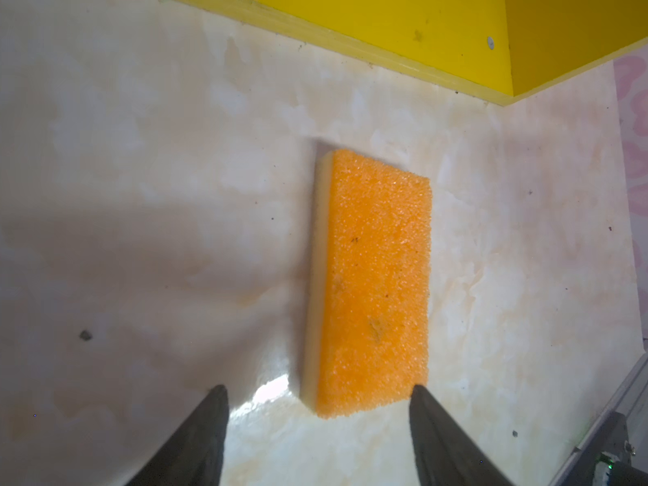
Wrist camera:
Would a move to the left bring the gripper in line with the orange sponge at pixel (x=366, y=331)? No
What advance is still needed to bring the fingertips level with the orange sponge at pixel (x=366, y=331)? 4.1 cm
